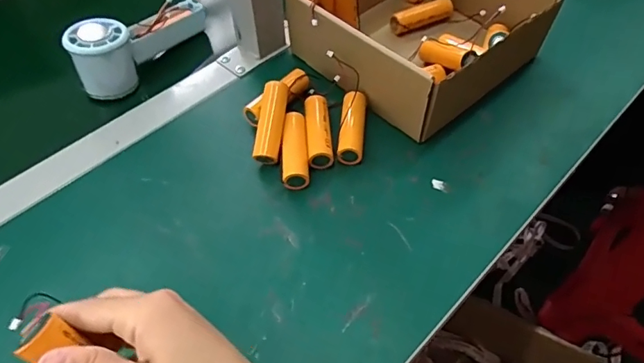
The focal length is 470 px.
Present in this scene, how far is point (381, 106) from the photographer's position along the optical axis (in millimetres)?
424

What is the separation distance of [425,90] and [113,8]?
0.575m

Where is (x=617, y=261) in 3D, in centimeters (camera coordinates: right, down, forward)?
(58.1, 15.6, 92.6)

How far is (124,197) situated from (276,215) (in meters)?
0.125

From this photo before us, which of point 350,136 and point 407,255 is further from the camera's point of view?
point 350,136

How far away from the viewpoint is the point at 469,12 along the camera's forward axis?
521 millimetres

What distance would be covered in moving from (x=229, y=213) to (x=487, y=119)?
0.256 m

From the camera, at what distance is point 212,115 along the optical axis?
44.7 cm

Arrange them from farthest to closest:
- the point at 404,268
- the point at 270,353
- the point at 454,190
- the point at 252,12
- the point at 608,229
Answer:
1. the point at 608,229
2. the point at 252,12
3. the point at 454,190
4. the point at 404,268
5. the point at 270,353

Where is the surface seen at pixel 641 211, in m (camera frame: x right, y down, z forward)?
(0.623, 0.059, 0.918)

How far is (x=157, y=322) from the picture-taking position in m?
0.202

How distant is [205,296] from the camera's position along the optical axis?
1.113 feet

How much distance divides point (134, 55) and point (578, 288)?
0.972 metres

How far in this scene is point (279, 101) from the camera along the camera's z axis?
418mm

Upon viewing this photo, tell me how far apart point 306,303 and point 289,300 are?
0.012 m

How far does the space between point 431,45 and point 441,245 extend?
0.715 feet

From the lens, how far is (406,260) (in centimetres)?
35.5

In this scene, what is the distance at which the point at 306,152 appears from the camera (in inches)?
15.78

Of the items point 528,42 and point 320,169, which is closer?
point 320,169

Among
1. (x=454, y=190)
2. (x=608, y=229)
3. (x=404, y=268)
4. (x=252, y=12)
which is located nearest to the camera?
(x=404, y=268)

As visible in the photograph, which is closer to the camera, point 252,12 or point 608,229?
point 252,12

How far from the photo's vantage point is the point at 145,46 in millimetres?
479

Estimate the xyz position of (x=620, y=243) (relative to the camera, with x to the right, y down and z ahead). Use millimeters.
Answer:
(594, 124, 938)
